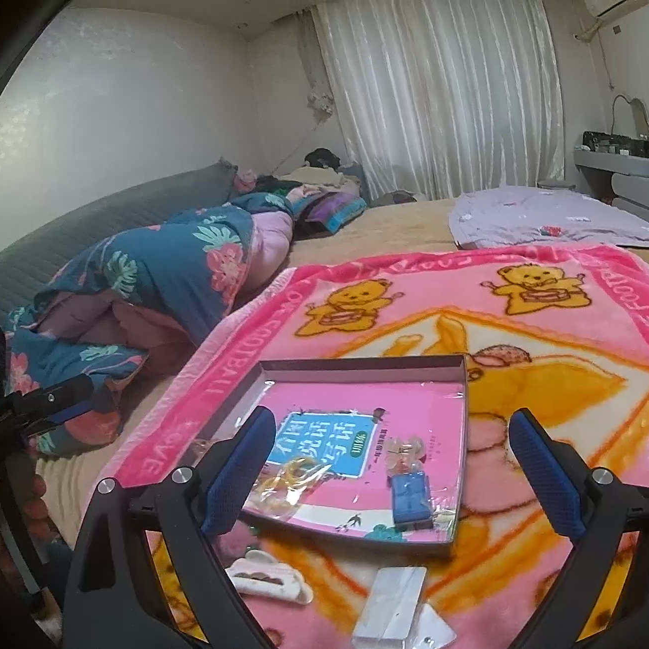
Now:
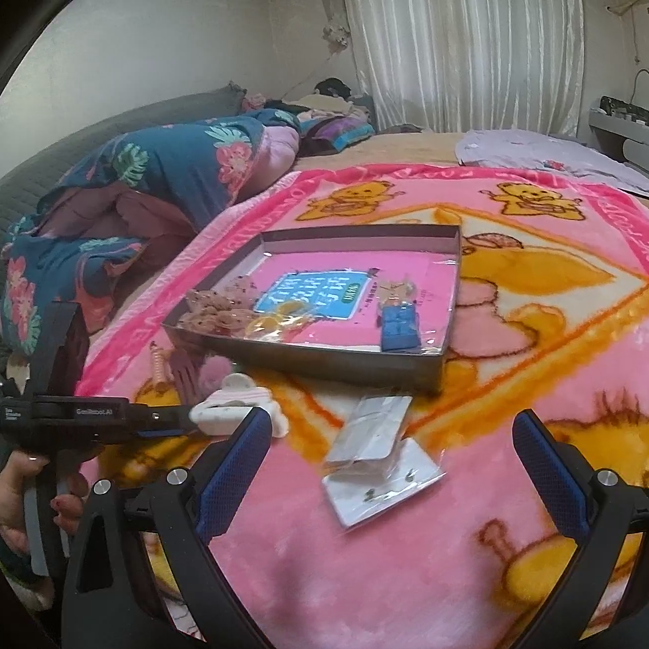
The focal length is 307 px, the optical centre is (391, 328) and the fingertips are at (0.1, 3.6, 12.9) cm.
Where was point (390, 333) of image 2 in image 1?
[401, 510]
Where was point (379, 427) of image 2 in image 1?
[398, 606]
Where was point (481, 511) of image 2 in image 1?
out of view
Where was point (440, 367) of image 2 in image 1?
[453, 536]
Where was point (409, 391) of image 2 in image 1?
[424, 561]
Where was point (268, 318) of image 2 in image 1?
[279, 480]
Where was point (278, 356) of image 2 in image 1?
[294, 531]
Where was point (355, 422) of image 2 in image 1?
[376, 600]
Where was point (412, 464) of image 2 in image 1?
[429, 629]
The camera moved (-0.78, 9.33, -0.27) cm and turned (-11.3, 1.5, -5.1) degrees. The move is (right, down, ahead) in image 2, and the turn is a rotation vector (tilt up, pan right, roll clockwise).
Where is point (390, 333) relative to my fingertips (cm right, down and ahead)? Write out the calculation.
In image 1: (401, 510)
Lens distortion: too large to triangulate
Depth: about 23.7 cm
Right of the camera = (x - centre x) * depth / focal length = (390 - 391) * 23.7 / 307 = -0.1 cm
Down from the camera = (y - centre y) * depth / focal length = (333 - 328) * 23.7 / 307 = 0.4 cm
Offset = (right, down, depth) - fingertips = (-0.1, 0.4, 23.7) - (0.1, 3.6, 12.9) = (-0.2, -3.2, 10.8) cm
Between the fingers? no
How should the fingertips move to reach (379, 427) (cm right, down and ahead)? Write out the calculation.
In image 1: (398, 606)
Lens distortion: too large to triangulate
Depth: about 17.4 cm
Right of the camera: about -0.7 cm
Down from the camera: about 5.8 cm
Offset = (right, down, depth) - fingertips = (-0.7, 5.8, 17.4) - (0.1, 3.6, 12.9) = (-0.8, 2.2, 4.5) cm
Between the fingers? no
